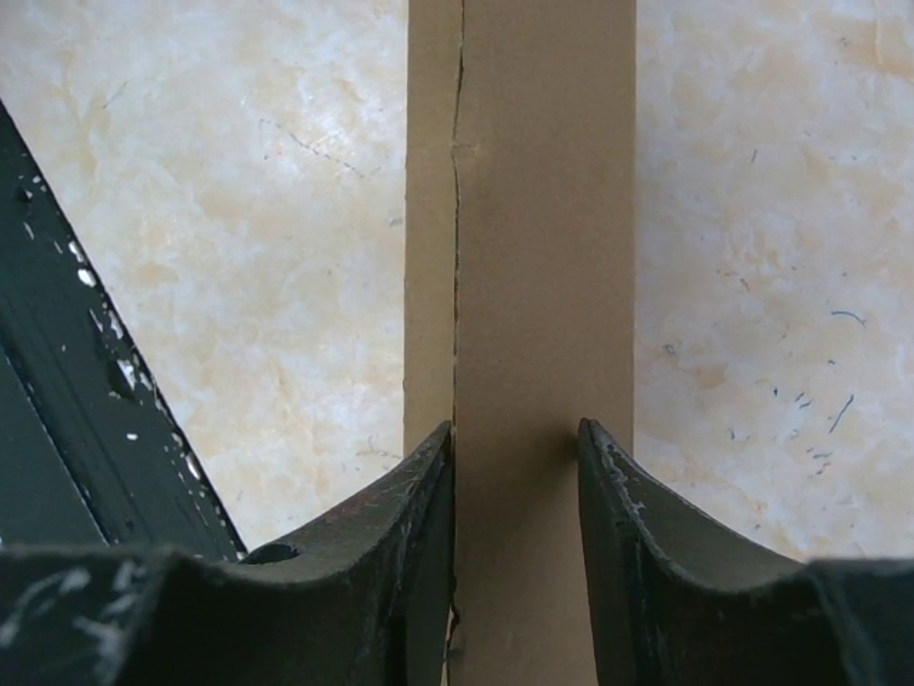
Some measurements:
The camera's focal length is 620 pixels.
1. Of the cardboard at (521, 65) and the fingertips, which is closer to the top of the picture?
The cardboard at (521, 65).
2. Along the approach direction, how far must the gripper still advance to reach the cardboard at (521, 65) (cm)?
About 6.1 centimetres.
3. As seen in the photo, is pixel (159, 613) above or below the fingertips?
Below.
